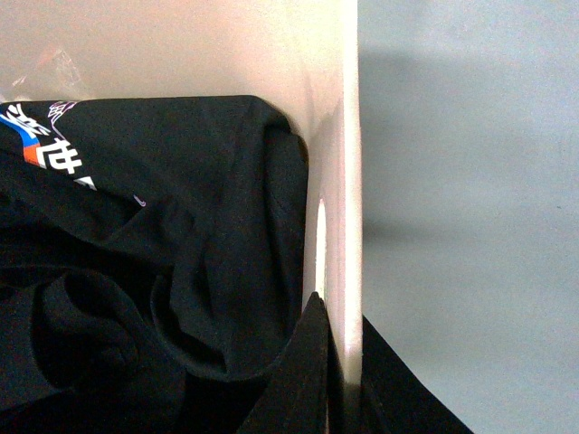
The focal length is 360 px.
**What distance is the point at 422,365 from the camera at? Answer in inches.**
11.2 in.

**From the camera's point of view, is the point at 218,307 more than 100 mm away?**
Yes.

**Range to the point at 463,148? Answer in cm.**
29.2 cm.

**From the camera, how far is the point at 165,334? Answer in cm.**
20.8 cm.

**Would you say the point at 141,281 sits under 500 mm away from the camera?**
Yes.

